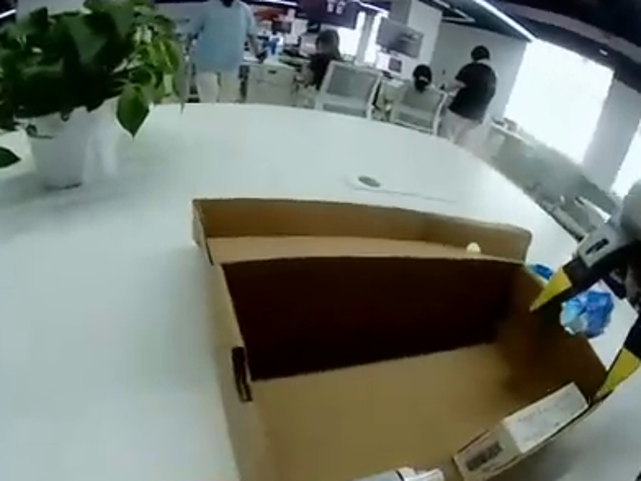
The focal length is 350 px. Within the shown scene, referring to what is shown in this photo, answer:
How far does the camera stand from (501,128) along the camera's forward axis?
3981mm

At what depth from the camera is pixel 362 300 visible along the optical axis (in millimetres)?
247

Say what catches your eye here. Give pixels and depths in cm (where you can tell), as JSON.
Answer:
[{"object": "open cardboard shoe box", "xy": [393, 398], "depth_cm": 23.9}, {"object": "blue soft packet", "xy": [581, 311]}, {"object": "potted plant", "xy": [74, 62]}, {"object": "long white carton", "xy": [532, 431], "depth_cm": 16.8}]

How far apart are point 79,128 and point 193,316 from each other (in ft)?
1.093

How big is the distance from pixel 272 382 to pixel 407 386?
0.110 meters

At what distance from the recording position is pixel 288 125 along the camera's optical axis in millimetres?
843

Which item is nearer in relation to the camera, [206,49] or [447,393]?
[447,393]

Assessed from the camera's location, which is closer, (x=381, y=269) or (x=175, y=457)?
(x=175, y=457)

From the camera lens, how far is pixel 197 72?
2407 mm

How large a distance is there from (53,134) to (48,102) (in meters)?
0.067

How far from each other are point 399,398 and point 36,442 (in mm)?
270

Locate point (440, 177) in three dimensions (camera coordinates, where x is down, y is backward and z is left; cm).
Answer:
(-16.0, -77.5, -28.1)

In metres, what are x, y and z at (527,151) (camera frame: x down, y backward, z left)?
(-1.362, -3.912, -2.727)

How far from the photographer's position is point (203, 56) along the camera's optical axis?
231.6 cm

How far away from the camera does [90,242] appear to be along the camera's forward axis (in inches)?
12.55

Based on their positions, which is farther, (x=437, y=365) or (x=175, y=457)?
(x=437, y=365)

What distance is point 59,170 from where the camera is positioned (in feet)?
1.313

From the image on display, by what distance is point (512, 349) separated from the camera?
30.5 centimetres
